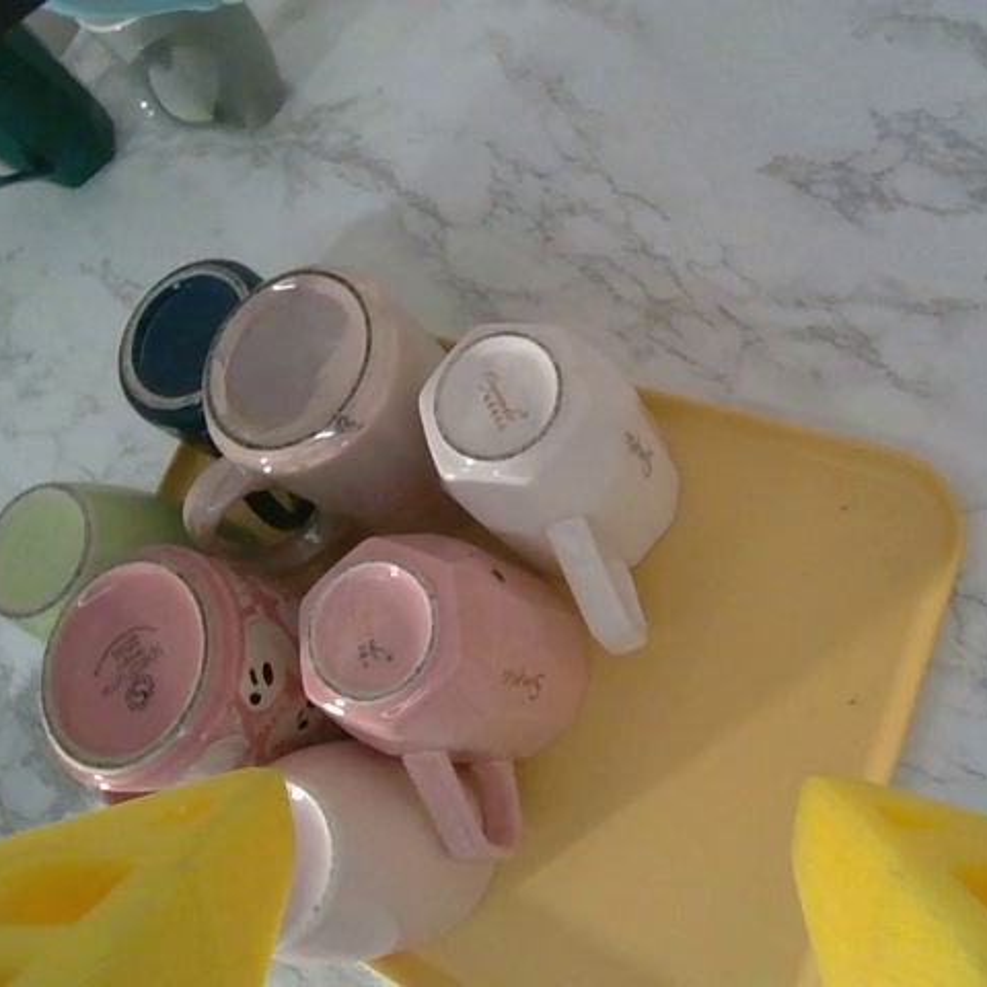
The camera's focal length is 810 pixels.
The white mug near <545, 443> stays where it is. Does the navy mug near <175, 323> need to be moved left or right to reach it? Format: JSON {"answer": "right"}
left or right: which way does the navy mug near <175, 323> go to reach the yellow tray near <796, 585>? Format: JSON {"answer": "right"}
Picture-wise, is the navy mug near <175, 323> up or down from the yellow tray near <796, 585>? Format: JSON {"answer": "up"}
